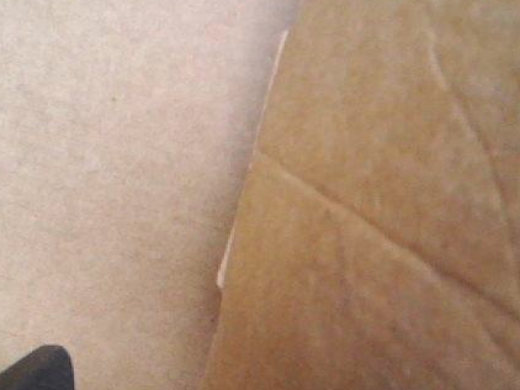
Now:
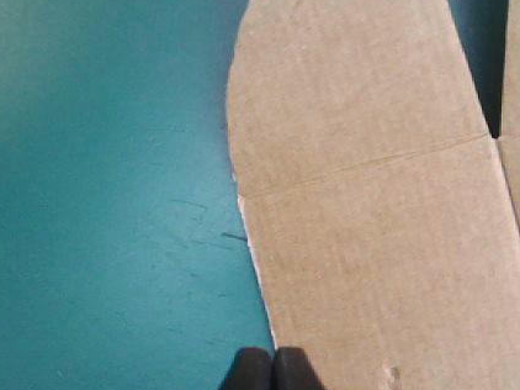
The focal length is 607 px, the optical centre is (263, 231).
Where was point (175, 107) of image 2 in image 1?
out of view
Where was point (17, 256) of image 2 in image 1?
out of view
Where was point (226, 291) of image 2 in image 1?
out of view
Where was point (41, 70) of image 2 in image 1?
out of view
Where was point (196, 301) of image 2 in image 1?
out of view
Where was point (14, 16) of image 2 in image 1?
out of view
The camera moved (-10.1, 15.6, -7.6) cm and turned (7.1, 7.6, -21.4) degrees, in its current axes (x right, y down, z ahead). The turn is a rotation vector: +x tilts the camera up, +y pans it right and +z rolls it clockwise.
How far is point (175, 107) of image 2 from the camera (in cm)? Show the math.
Match in image 1: out of view, so can't triangulate
Depth ~ 25.1 cm
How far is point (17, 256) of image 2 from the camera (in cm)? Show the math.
Match in image 1: out of view, so can't triangulate
Depth ~ 26.0 cm
